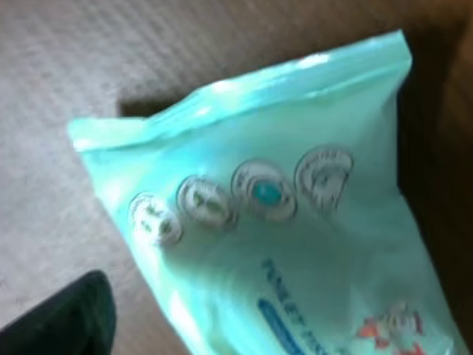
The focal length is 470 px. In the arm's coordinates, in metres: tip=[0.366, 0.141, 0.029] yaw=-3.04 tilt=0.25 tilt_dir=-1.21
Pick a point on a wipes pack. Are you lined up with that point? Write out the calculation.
Wipes pack: pixel (244, 182)
Spot straight below the gripper: (301, 282)
Gap right in the image ≈ -0.013 m
Gap up in the image ≈ 0.021 m
Image right, in the arm's axes = (cos(yaw), sin(yaw)) = (cos(-3.04), sin(-3.04)) = (-0.995, -0.101)
Image up, in the arm's axes = (-sin(yaw), cos(yaw)) = (0.101, -0.995)
Move = gap right × image right + gap up × image up = -0.013 × (-0.995, -0.101) + 0.021 × (0.101, -0.995) = (0.015, -0.020) m
Target = tip + move = (0.366, 0.141) + (0.015, -0.020) = (0.381, 0.121) m
Length of the move = √(0.015² + (-0.020)²) = 0.025 m
Lined up (within 0.02 m)? 0.025 ≥ 0.02, so no
